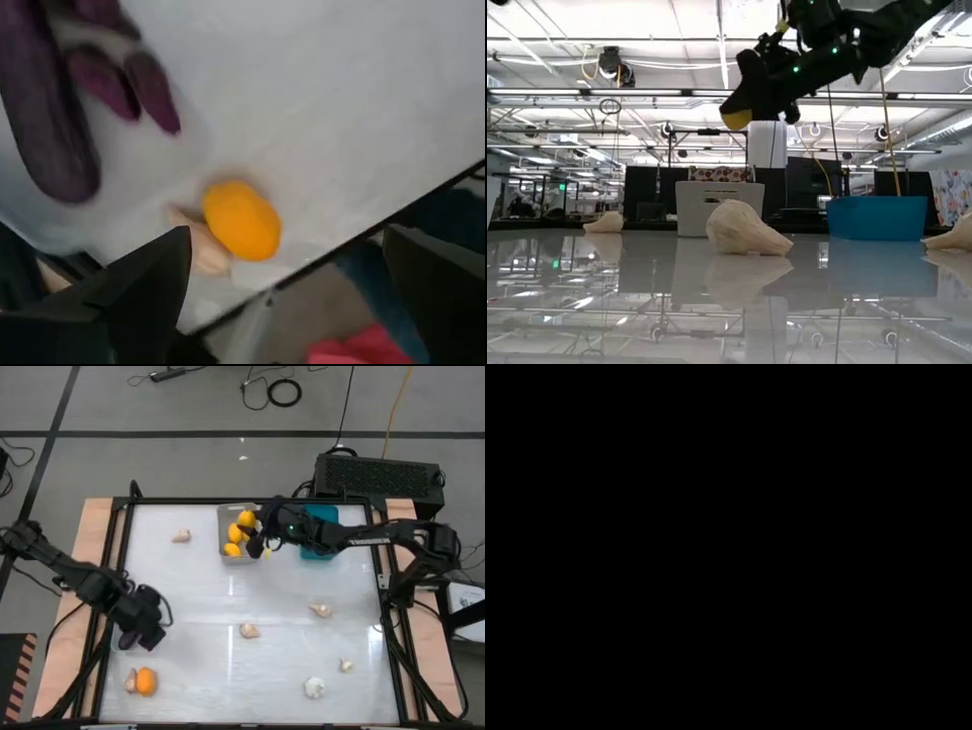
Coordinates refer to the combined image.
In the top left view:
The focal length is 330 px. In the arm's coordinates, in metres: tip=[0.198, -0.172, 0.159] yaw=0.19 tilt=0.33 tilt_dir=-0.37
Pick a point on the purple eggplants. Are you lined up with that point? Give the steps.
Purple eggplants: pixel (31, 112)
Spot straight below the gripper: (207, 104)
Offset right in the picture ≈ -0.109 m
Offset up in the picture ≈ 0.015 m, ignoring height (the point only appears below the landing spot because of the viewpoint)
Picture right, in the arm's axes = (cos(yaw), sin(yaw)) = (cos(0.19), sin(0.19)) = (0.982, 0.189)
Picture up, in the arm's axes = (-sin(yaw), cos(yaw)) = (-0.189, 0.982)
Move = offset right · picture right + offset up · picture up = -0.109 · (0.982, 0.189) + 0.015 · (-0.189, 0.982) = (-0.110, -0.006) m
Target = tip + move = (0.198, -0.172) + (-0.110, -0.006) = (0.088, -0.178) m
Length of the move = √((-0.110)² + (-0.006)²) = 0.110 m
Lined up (within 0.02 m)? 0.110 ≥ 0.02, so no
